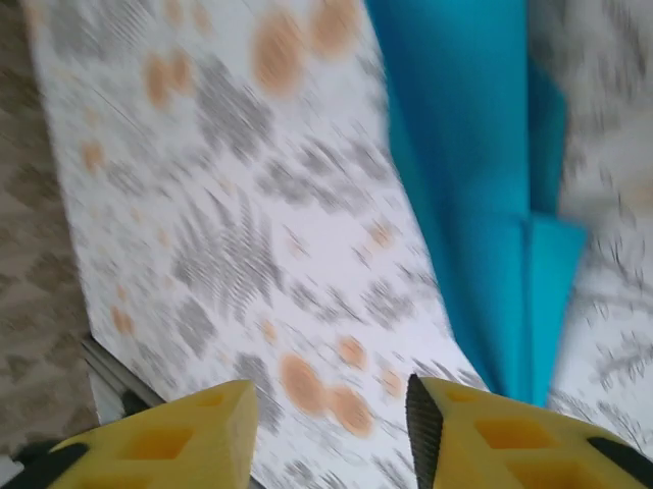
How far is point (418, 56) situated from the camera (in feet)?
0.501

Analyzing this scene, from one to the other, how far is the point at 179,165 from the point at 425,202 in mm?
216

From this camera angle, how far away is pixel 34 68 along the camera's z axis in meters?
0.609

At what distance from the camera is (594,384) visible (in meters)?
0.132

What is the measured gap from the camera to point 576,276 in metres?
0.130

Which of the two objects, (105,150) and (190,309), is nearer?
(190,309)

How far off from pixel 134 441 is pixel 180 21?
278 millimetres

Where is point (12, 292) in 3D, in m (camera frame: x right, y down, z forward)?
(-0.501, 0.077, 0.623)

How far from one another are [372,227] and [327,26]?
9.4 centimetres

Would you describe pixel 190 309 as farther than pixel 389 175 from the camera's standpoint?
Yes

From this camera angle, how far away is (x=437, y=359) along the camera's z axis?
0.175 m

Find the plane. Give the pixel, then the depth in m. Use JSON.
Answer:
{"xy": [480, 194], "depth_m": 0.147}

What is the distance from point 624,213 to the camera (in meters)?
0.117

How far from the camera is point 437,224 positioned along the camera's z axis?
0.162 meters

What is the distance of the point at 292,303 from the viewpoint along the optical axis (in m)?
0.241

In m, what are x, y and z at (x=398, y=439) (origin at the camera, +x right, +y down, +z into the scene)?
(0.035, 0.099, 0.201)

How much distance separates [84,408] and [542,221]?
0.836m

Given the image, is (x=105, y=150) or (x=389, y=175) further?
(x=105, y=150)
